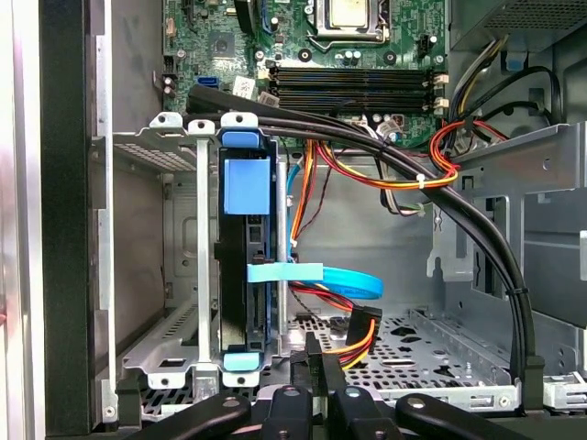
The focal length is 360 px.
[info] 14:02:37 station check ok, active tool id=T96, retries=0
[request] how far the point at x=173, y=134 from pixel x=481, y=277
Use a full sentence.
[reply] The vector from the point at x=173, y=134 to pixel x=481, y=277 has a length of 274 millimetres.
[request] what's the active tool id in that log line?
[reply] it's T96
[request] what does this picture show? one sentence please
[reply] it shows a gripper reaching into an open computer case full of cables, metal brackets and a green circuit board.
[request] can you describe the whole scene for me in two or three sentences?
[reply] it's the inside of an open metal computer case, with a green circuit board at the top and bundles of black, red, orange and yellow cables running down the right side. a dark part with blue tabs stands upright left of the middle, with a bright blue cable beside it. black gripper parts poke in at the bottom edge.
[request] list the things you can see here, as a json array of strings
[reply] ["green circuit board", "processor socket", "black memory slots", "black cable bundle", "red, orange and yellow wires", "blue flat cable", "upright dark part with blue tabs", "perforated metal panel", "metal case", "black gripper"]
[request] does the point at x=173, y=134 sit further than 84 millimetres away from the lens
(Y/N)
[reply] Y
